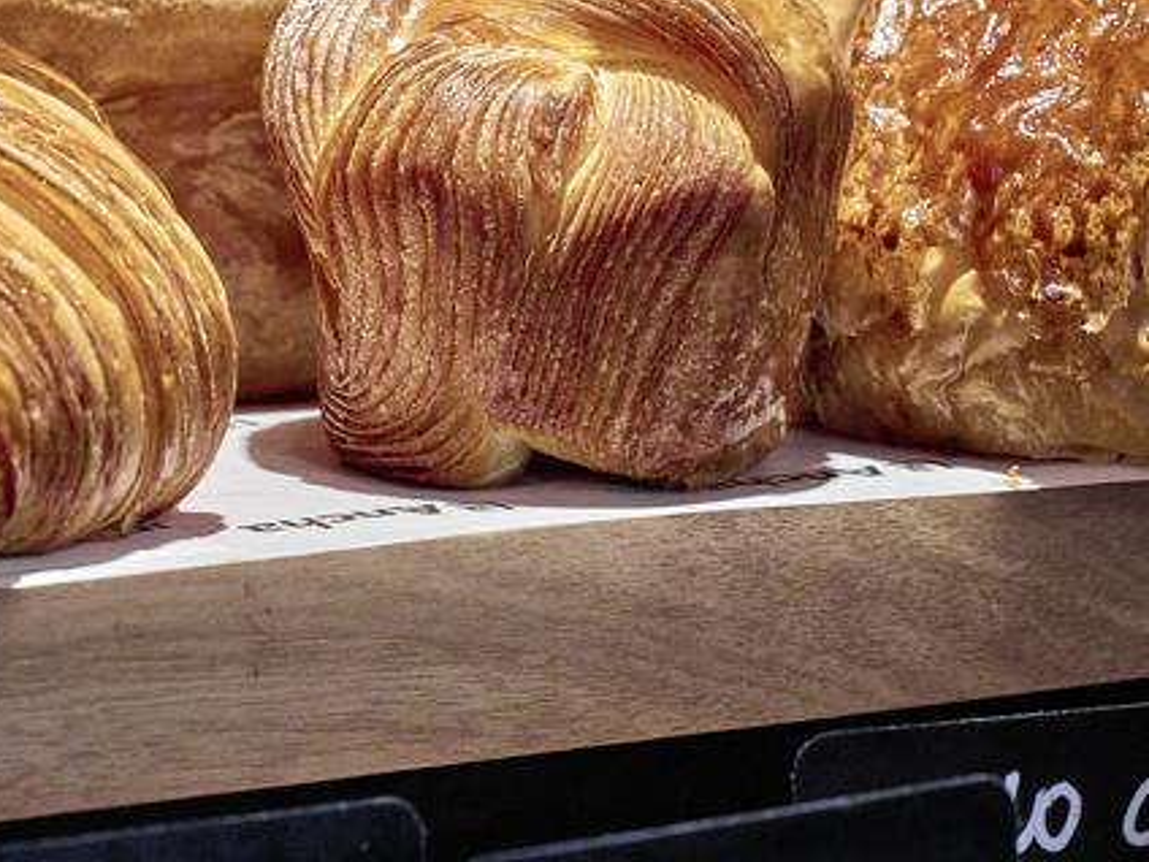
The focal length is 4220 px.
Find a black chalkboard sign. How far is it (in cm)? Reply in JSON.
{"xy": [825, 830], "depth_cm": 57.2}
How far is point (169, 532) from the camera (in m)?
0.593
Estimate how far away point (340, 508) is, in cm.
60.8
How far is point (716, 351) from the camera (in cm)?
61.3
